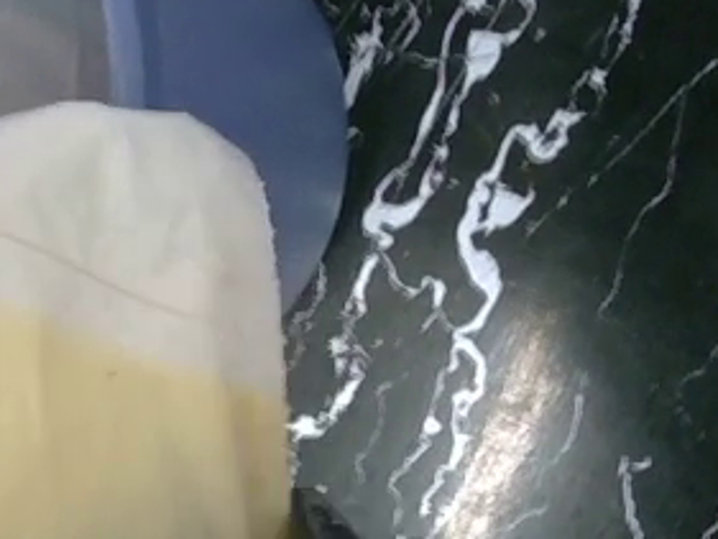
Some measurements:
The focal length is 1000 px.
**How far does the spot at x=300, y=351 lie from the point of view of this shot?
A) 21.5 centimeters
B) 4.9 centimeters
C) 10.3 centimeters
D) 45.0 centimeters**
D) 45.0 centimeters

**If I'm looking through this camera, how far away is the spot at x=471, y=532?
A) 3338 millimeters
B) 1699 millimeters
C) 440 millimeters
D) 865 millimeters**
C) 440 millimeters

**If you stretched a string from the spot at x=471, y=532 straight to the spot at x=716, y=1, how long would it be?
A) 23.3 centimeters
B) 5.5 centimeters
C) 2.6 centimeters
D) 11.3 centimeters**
A) 23.3 centimeters

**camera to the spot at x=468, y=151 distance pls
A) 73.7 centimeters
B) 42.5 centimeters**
B) 42.5 centimeters

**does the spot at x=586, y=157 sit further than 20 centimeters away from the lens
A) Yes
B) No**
A) Yes

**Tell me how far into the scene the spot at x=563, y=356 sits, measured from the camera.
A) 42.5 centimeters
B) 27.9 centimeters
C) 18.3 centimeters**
A) 42.5 centimeters

